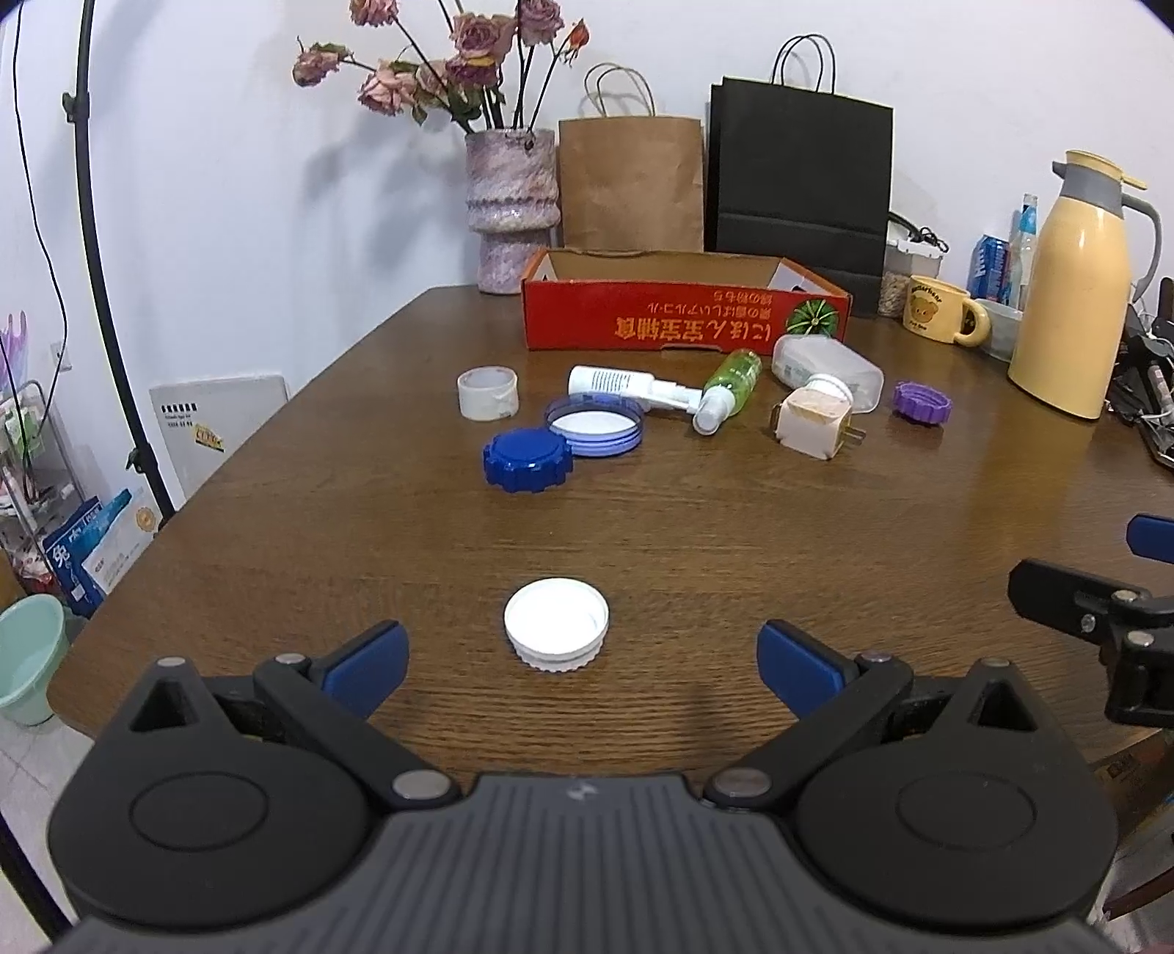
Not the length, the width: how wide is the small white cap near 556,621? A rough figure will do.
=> Close to 4 cm.
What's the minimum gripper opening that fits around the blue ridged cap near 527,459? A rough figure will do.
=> Probably around 5 cm.
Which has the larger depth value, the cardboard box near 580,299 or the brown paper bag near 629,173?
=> Probably the brown paper bag.
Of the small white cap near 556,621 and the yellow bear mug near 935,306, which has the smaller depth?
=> The small white cap is closer to the camera.
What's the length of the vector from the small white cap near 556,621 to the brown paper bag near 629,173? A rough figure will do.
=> 69 cm
